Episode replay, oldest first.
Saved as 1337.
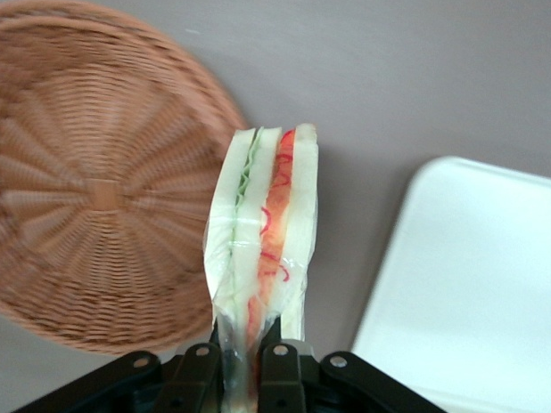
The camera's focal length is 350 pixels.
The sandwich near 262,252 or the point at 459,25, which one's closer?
The sandwich near 262,252 is the nearer one.
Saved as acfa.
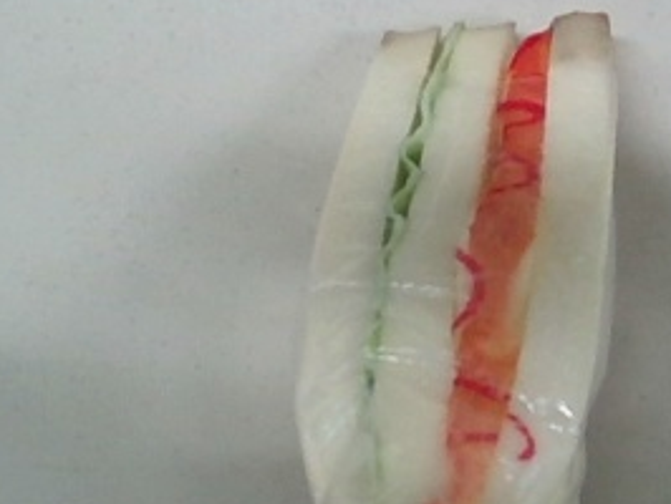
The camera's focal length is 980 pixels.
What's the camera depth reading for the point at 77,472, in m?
That's 0.251 m.
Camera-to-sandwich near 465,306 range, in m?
The camera is 0.146 m from the sandwich near 465,306.
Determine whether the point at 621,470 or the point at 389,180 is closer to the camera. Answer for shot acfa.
Looks like the point at 389,180.
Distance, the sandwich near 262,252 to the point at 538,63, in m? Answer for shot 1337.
Roughly 0.286 m.
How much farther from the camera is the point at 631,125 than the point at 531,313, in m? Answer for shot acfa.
That's about 0.062 m.
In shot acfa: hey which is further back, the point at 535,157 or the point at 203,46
The point at 203,46 sits farther back.
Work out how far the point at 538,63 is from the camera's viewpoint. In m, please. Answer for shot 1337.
The camera is 0.275 m from the point at 538,63.
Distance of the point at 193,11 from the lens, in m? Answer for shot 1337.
The depth is 0.280 m.
